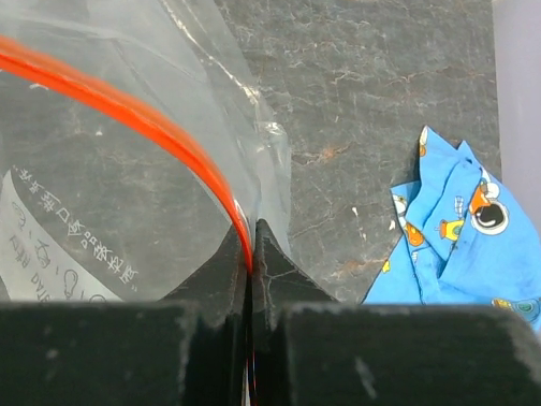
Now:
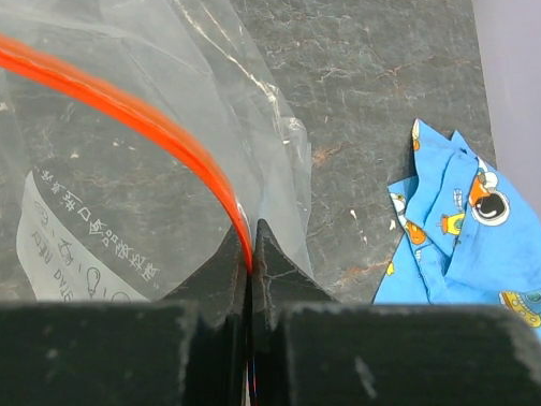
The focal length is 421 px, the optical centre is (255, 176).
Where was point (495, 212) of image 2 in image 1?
[494, 221]
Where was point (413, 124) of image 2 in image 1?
[422, 130]
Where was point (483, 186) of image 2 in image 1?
[484, 196]
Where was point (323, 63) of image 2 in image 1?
[338, 66]
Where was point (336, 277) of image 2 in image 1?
[333, 269]
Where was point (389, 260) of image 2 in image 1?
[385, 258]
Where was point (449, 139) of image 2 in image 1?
[456, 148]
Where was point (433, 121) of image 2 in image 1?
[441, 130]
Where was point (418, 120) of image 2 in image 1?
[426, 127]
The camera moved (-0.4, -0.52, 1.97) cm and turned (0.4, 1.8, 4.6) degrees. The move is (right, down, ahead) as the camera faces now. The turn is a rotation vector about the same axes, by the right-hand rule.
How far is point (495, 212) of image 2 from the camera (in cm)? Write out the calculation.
Same point in image 1: (494, 221)
Lens distortion: small
Without the rotation = (494, 221) rotated by (-0.4, -1.8, -4.6) degrees = (480, 205)
Disparity in x = 480 - 495 = -15 px
Pixels from centre = 480 - 255 = 225 px
Depth = (focal length * move right - pixels from centre * move ahead) / disparity = (421 * (-0.4) - 225 * 1.97) / (-15) = (-168.4 - 443.25) / (-15) = -611.65 / (-15) = 40.8 cm
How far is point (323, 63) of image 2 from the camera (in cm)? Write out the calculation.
Same point in image 1: (338, 66)
Lens distortion: small
Without the rotation = (338, 66) rotated by (-0.4, -1.8, -4.6) degrees = (315, 64)
Disparity in x = 315 - 323 = -8 px, too small to triangulate
Depth by eye ≈ 38.5 cm
